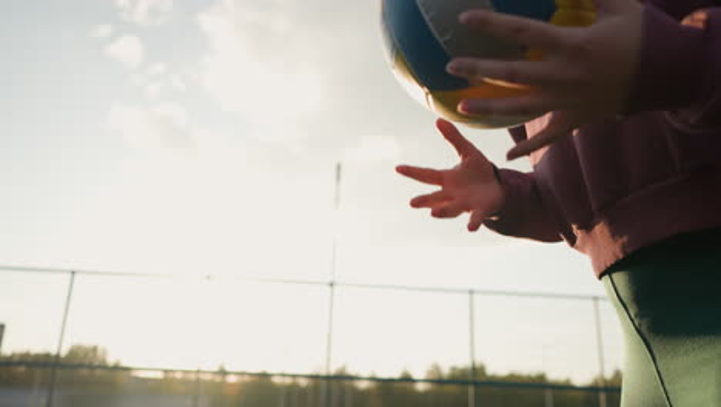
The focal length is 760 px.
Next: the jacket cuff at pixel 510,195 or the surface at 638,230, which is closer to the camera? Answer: surface at 638,230
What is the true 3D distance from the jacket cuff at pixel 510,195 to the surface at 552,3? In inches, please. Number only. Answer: 11.7
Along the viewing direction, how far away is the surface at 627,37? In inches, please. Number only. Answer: 24.9
